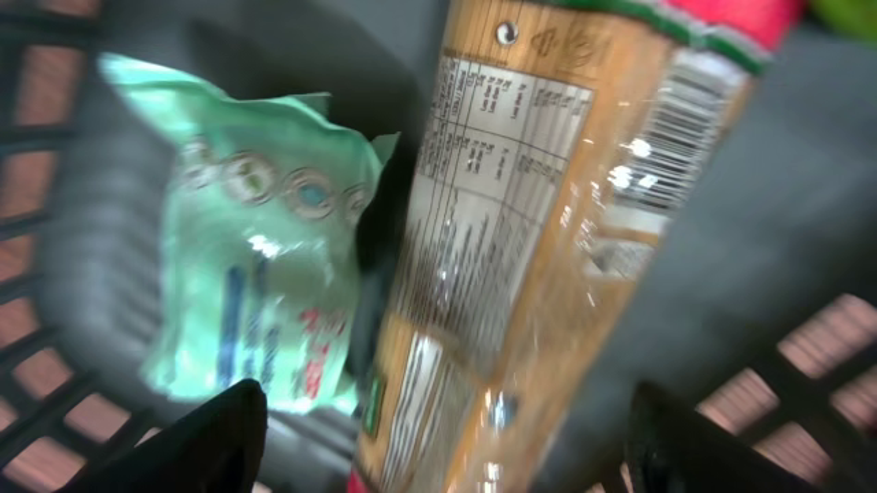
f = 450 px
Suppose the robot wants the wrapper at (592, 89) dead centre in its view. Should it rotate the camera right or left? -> Right.
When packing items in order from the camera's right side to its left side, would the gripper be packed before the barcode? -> No.
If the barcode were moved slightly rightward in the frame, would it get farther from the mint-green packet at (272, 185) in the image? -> Yes.
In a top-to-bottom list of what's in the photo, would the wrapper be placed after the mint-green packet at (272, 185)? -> No.
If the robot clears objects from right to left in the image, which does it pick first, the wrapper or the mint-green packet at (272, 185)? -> The wrapper.
